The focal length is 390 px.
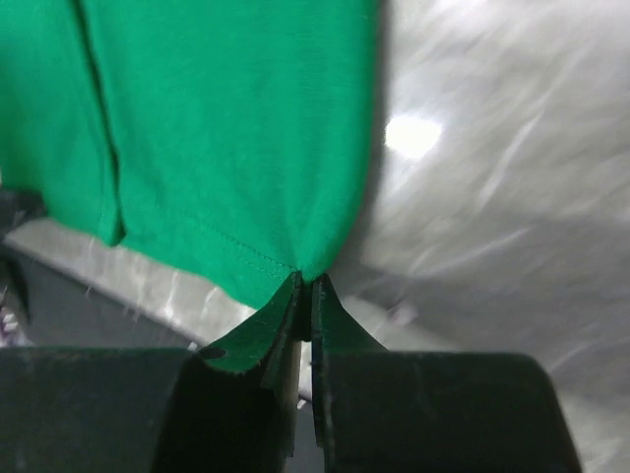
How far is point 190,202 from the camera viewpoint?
0.174 metres

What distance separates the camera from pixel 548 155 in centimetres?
10.0

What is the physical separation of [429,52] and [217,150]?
3.43 inches

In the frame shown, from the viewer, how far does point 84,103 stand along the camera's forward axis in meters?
0.189

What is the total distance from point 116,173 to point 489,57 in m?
0.179

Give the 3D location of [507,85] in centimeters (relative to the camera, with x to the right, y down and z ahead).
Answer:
(4.7, -3.8, 9.8)

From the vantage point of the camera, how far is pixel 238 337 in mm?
86

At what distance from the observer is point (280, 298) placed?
115 mm

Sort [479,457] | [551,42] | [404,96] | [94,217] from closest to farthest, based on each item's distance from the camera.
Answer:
[479,457]
[551,42]
[404,96]
[94,217]

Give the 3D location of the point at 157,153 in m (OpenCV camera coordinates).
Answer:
(-0.074, -0.036, 0.173)

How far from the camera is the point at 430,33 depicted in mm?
102

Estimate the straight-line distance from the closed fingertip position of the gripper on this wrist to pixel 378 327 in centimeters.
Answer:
3.4

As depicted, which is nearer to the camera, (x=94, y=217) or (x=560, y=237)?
(x=560, y=237)

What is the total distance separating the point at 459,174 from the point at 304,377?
0.293 ft

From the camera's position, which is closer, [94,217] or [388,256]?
[388,256]

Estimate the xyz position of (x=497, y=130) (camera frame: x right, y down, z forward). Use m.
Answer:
(0.047, -0.028, 0.104)

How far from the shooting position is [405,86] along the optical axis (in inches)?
4.37

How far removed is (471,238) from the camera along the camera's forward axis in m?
0.120

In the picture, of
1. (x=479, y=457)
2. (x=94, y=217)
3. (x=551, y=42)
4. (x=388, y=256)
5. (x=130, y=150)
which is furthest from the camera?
(x=94, y=217)

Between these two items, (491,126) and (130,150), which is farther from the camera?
(130,150)

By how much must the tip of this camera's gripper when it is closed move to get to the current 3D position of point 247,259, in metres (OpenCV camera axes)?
(-0.028, -0.007, 0.020)

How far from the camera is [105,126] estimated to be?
18.6 centimetres

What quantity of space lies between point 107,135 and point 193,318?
0.108 metres

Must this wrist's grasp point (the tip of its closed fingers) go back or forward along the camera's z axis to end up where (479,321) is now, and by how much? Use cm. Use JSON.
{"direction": "back", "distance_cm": 1.8}

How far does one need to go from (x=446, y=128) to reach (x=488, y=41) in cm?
2.4

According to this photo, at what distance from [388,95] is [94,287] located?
0.258 meters

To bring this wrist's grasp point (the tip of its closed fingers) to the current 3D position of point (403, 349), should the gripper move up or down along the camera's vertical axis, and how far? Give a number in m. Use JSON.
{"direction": "down", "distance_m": 0.027}
